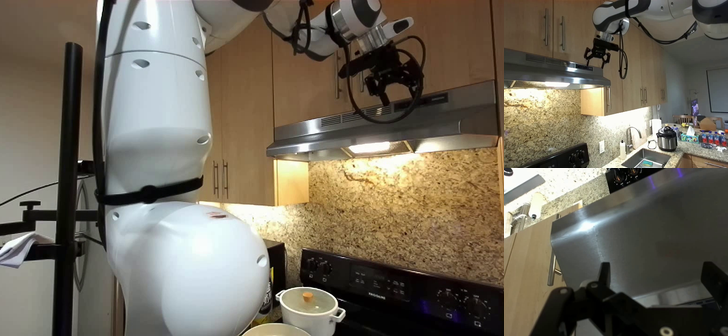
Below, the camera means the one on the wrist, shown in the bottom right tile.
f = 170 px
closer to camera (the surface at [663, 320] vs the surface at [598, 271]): The surface at [663, 320].
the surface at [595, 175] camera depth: 107 cm.
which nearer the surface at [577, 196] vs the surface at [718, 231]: The surface at [718, 231].
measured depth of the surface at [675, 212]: 19 cm.
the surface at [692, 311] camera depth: 9 cm.
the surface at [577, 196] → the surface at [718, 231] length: 100 cm.
